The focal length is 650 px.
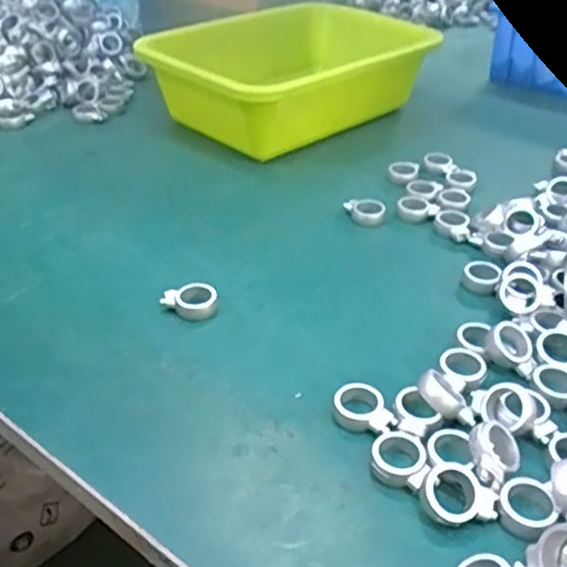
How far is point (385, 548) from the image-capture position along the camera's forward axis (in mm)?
276

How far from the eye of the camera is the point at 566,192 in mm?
517

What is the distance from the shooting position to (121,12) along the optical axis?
87.7cm

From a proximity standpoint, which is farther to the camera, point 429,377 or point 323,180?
point 323,180

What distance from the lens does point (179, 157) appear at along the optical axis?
59.1 centimetres

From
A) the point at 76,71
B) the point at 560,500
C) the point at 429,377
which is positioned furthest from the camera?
the point at 76,71

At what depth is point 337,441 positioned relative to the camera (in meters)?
0.32

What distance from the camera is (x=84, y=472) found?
1.014 ft

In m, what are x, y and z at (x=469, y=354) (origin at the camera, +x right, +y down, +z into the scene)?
(0.104, 0.039, 0.359)

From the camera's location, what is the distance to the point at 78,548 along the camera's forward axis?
1.00m

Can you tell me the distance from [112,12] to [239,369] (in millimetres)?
680

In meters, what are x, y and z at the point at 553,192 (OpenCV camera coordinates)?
(0.217, -0.073, 0.515)

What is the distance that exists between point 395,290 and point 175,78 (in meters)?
0.30

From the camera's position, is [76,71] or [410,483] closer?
[410,483]

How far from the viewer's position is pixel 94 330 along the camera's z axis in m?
0.40

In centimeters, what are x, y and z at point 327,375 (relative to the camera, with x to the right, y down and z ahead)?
(2.4, 5.1, 35.9)

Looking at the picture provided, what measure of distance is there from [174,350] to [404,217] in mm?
219

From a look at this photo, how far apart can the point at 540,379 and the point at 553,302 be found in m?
0.07

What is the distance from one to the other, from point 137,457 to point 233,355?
0.08 m

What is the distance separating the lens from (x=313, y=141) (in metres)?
0.62

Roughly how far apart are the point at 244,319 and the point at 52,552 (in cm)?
75.7

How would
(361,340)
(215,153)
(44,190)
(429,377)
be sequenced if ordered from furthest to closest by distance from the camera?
(215,153) > (44,190) > (361,340) > (429,377)
